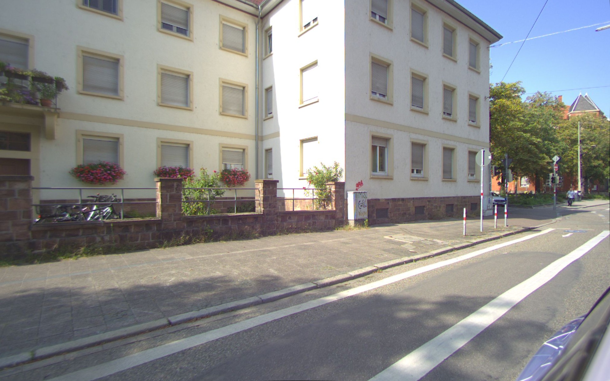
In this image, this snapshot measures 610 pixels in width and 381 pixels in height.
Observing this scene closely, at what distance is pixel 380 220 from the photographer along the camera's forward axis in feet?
41.1

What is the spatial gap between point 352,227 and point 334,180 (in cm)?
176

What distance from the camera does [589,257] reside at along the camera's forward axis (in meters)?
6.85

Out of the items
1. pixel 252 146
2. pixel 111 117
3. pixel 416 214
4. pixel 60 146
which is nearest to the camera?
pixel 60 146

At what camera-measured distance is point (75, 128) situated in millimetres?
11528

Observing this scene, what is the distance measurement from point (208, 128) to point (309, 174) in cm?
578

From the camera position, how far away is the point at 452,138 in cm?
1599

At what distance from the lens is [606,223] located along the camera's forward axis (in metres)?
14.2

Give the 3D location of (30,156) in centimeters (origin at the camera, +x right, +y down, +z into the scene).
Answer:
(-921, -101, 1075)

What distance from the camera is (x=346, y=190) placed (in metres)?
11.5

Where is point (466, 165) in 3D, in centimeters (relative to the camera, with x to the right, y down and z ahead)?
(889, -112, 1694)

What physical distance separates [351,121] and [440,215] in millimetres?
6852

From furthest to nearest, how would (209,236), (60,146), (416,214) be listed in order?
(416,214)
(60,146)
(209,236)

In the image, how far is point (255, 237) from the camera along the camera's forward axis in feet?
29.4

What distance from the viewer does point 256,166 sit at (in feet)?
52.4

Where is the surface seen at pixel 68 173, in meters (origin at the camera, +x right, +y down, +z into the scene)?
(-8.40, -0.47, 11.41)

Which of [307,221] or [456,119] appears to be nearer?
[307,221]

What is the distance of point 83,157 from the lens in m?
11.8

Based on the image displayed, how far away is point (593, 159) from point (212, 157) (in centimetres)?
6018

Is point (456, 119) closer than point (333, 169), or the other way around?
point (333, 169)

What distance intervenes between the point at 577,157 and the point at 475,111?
4041cm

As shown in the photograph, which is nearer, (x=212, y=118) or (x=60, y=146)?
(x=60, y=146)

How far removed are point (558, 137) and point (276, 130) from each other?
44409 mm
